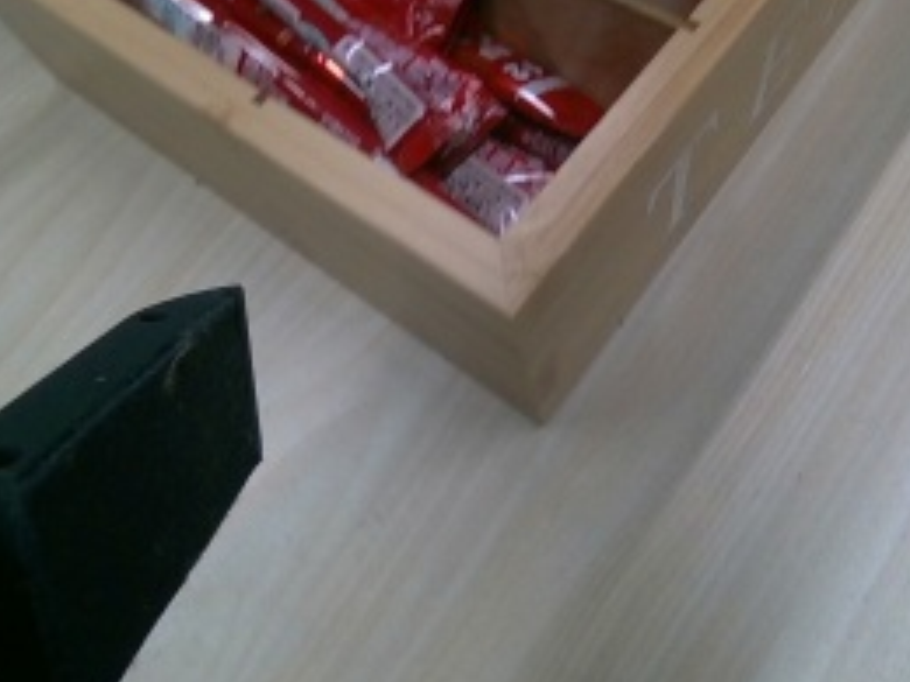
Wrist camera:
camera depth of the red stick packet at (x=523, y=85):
20 cm
